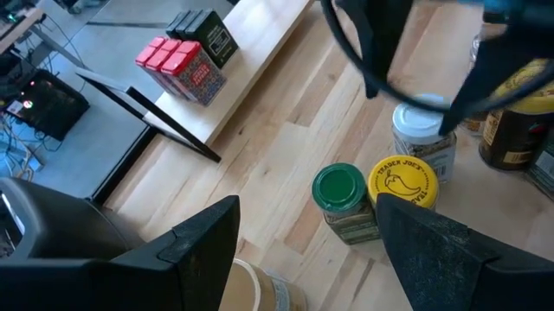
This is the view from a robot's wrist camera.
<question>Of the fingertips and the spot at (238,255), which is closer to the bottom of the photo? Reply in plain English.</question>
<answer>The spot at (238,255) is closer to the bottom edge than the fingertips.</answer>
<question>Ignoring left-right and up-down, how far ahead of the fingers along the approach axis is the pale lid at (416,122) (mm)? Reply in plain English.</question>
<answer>Looking down the gripper's axis, the fingertips are behind the pale lid at (416,122) by 132mm.</answer>
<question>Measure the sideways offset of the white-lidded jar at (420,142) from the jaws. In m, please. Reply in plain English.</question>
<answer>The lateral offset of the white-lidded jar at (420,142) from the gripper fingertips is 0.109m right.</answer>
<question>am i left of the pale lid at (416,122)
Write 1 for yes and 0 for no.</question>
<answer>1</answer>
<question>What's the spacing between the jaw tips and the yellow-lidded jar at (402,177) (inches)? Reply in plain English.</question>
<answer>Straight-line range from the fingertips to the yellow-lidded jar at (402,177): 5.1in.</answer>
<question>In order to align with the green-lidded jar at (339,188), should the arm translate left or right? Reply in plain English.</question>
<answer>From the hand's current position, the green-lidded jar at (339,188) is to the right.</answer>
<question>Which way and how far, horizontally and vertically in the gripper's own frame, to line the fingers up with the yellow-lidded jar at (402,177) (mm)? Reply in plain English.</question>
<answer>To center the yellow-lidded jar at (402,177) on the tool axis, the gripper moves 83mm right and 30mm down.</answer>
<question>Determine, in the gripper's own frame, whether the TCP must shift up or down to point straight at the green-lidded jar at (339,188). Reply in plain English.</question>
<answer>In the gripper's frame, pointing straight at the green-lidded jar at (339,188) requires the gripper to move down.</answer>
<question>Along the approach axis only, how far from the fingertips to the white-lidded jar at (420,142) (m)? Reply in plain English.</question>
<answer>The forward distance from the fingertips along the tool axis to the white-lidded jar at (420,142) is 0.129m.</answer>
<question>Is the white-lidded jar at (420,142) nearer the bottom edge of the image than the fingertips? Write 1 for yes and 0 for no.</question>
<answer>0.</answer>
